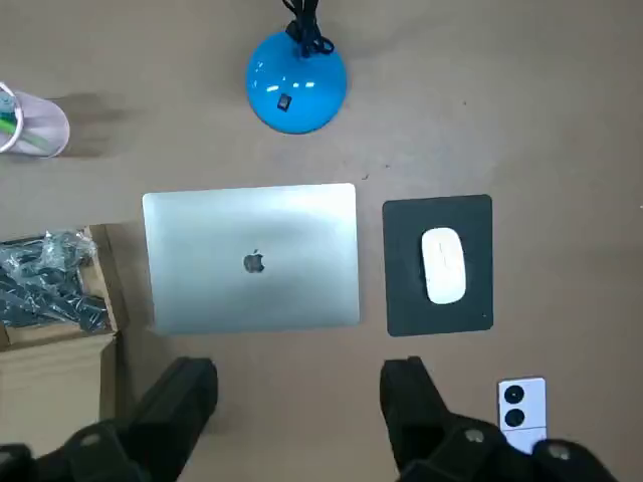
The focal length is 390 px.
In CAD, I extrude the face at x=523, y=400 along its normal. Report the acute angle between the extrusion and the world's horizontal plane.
Approx. 89 degrees.
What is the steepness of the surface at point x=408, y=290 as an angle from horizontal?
Approx. 1 degree.
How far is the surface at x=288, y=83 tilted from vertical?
Approx. 87 degrees.
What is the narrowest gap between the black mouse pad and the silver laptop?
Approx. 4cm.
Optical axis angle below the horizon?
Approx. 83 degrees.
